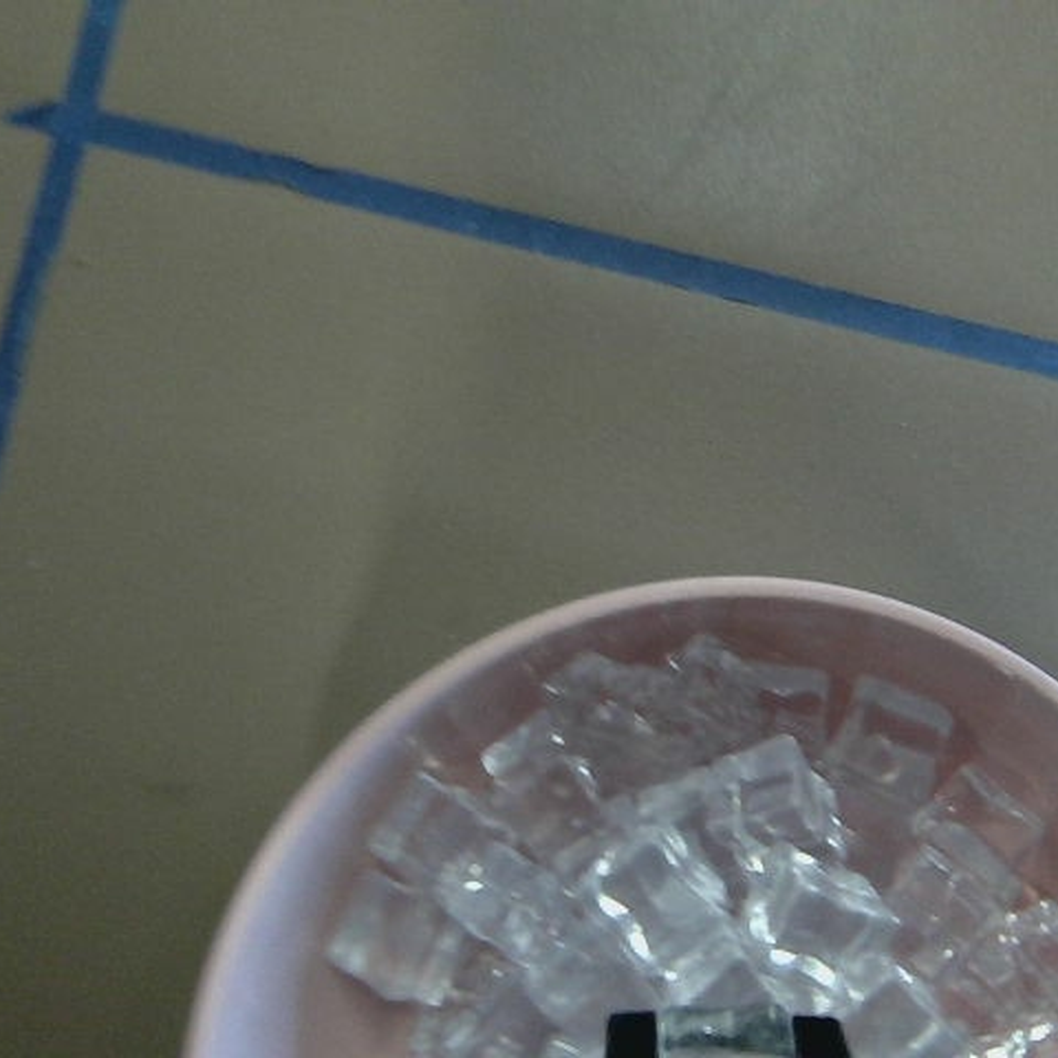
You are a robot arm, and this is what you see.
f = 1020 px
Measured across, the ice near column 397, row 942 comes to 29mm.
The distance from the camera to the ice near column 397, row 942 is 230mm.
